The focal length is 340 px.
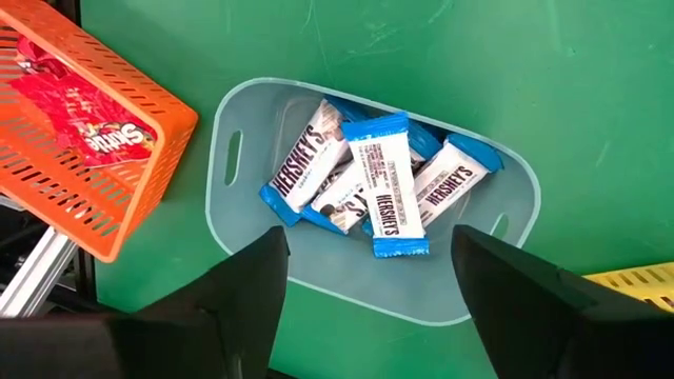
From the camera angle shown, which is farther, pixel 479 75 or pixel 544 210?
pixel 544 210

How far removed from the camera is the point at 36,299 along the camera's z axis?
0.873ft

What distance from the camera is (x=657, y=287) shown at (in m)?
0.186

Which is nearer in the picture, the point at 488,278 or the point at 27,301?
the point at 488,278

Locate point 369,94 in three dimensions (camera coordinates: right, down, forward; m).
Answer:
(0.020, -0.056, 0.203)

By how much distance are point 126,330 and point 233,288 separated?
0.031 m

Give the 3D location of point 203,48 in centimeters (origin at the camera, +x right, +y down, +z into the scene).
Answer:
(-8.2, -8.8, 21.3)

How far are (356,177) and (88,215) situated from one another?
18.6 cm

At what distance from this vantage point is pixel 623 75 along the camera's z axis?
0.569 feet

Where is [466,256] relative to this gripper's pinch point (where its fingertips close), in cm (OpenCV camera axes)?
(2.6, 0.0, -1.3)

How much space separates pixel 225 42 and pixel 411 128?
124mm

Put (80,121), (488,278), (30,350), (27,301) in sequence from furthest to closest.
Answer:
(27,301), (80,121), (488,278), (30,350)

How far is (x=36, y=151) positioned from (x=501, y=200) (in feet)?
1.016

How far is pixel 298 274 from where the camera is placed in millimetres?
195

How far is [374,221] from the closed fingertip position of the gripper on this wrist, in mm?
98

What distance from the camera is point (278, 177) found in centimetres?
22.1

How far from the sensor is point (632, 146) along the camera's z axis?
18.5cm

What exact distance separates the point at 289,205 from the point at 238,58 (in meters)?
0.097

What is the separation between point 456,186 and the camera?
0.629 ft

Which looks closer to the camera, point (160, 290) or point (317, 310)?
point (317, 310)

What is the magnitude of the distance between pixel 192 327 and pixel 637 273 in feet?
0.829

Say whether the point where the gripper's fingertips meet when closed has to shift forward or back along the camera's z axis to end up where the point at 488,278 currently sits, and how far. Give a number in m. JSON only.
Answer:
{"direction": "back", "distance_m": 0.024}

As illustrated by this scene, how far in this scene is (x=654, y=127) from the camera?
179mm

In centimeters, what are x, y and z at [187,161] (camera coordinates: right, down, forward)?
(-10.6, -2.1, 24.8)

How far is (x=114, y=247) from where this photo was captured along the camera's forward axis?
216mm

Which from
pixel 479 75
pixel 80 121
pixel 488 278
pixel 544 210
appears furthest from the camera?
pixel 80 121

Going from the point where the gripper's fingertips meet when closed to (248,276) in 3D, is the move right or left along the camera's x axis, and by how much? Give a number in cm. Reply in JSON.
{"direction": "left", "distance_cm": 2.9}
